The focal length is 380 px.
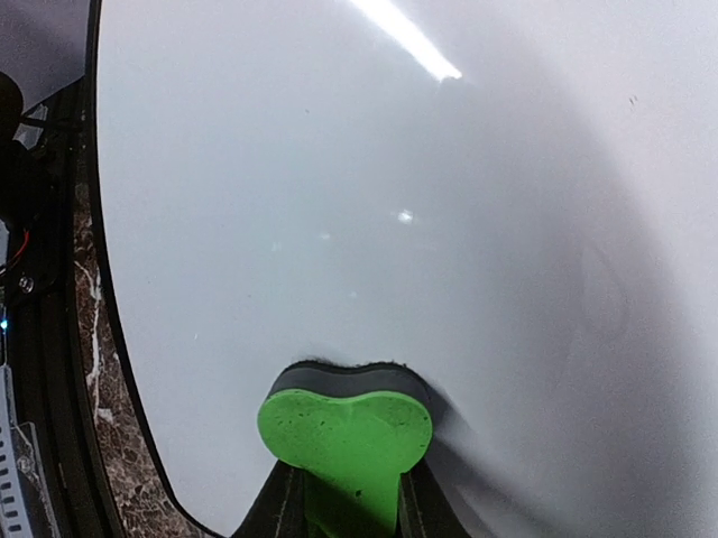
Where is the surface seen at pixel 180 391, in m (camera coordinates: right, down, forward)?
(-0.055, 0.040, 0.114)

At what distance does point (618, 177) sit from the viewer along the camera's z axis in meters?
0.070

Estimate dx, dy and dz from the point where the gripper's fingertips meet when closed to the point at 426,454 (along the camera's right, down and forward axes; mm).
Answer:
(21, 0, 4)

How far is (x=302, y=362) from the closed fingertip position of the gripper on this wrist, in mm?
31

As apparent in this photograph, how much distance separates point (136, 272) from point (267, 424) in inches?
2.47

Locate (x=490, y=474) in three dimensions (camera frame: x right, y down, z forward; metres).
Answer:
(0.041, 0.060, 0.096)

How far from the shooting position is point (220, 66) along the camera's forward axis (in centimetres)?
8.0

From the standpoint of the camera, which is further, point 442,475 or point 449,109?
point 442,475

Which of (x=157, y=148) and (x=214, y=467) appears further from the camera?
(x=214, y=467)

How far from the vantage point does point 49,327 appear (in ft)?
0.736

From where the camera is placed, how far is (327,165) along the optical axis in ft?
0.271

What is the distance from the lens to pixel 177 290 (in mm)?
101

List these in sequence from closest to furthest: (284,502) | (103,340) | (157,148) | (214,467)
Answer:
(284,502)
(157,148)
(214,467)
(103,340)

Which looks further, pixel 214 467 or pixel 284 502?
pixel 214 467

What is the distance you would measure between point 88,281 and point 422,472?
267 mm

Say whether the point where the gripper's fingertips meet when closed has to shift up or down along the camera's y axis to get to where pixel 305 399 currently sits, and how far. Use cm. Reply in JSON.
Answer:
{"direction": "up", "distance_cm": 2.5}

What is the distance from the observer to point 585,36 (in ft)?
0.207

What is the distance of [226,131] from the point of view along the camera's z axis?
0.084m

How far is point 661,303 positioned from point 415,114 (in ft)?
0.250

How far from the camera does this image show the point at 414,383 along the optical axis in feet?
0.269

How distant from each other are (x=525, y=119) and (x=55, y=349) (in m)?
0.303

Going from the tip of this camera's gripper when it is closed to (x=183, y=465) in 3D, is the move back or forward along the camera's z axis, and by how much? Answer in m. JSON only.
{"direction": "forward", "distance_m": 0.037}

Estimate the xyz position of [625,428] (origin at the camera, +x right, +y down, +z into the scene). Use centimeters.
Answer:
(7.9, 4.5, 8.4)

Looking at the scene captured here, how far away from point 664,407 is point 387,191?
0.100 m

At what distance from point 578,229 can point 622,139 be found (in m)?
0.024

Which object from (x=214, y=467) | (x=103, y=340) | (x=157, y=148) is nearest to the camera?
(x=157, y=148)

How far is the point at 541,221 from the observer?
7.6 centimetres
